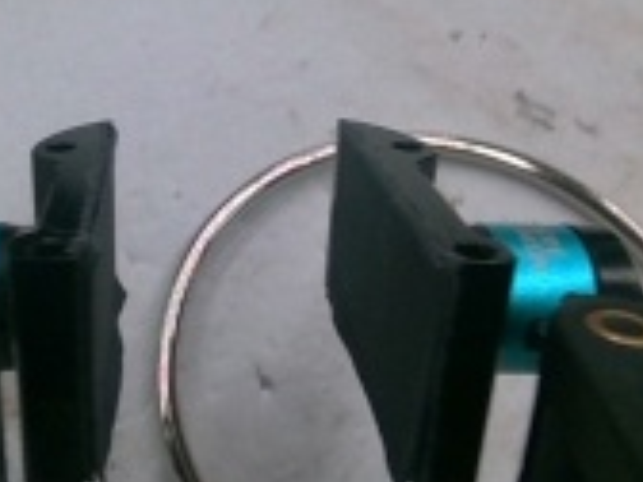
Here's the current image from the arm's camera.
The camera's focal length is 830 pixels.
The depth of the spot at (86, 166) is 85 mm.
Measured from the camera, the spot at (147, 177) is 141 mm away.
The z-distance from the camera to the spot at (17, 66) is 146 mm.
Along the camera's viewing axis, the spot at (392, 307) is 87 mm out.
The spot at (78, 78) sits 147 mm from the camera.
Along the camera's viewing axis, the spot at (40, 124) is 142 mm out.
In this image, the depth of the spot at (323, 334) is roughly 136 mm.
